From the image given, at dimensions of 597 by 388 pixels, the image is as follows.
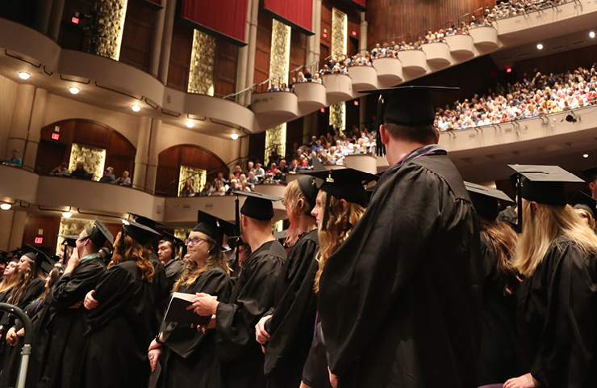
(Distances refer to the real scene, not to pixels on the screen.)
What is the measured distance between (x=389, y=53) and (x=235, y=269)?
55.4 feet

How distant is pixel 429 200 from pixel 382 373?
60 centimetres

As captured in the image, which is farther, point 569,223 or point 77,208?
point 77,208

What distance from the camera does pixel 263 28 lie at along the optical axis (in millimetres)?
20547

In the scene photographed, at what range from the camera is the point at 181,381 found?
135 inches

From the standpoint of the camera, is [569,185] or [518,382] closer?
[518,382]

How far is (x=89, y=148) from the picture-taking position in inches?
650

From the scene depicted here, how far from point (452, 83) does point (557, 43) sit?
4.62 metres

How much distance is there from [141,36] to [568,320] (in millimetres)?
17631

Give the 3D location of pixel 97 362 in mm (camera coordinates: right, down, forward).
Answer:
(-1738, 1453, 4070)

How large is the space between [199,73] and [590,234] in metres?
18.0

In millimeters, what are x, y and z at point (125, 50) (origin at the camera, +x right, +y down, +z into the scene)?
(-6133, -5075, 16703)

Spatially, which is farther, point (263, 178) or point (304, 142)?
point (304, 142)

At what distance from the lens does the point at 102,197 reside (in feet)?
45.4

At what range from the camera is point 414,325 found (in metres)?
1.56

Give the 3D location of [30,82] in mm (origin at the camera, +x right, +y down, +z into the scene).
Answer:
(-8212, -3396, 14430)

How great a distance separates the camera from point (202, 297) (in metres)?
3.17

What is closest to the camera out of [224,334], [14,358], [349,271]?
[349,271]

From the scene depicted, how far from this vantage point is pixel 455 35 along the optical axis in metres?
19.7

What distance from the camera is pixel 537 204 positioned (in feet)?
8.16

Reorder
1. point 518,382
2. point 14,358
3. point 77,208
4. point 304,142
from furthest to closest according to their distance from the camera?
point 304,142, point 77,208, point 14,358, point 518,382

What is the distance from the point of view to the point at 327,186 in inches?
91.6

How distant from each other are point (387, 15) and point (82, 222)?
701 inches
